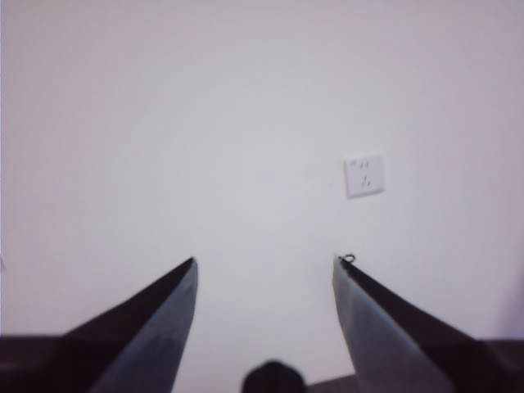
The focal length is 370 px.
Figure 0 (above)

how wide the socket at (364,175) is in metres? Looks like 0.094 meters.
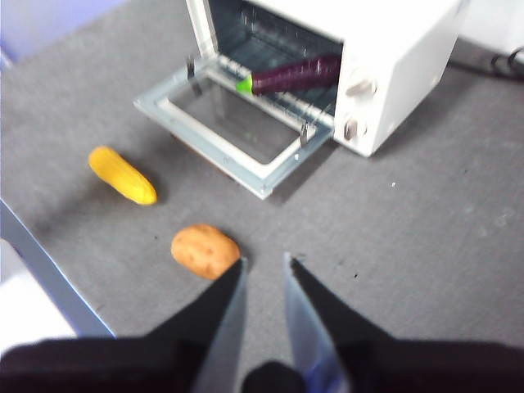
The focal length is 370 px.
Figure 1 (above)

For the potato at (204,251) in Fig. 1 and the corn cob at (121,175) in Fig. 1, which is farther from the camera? Probably the corn cob.
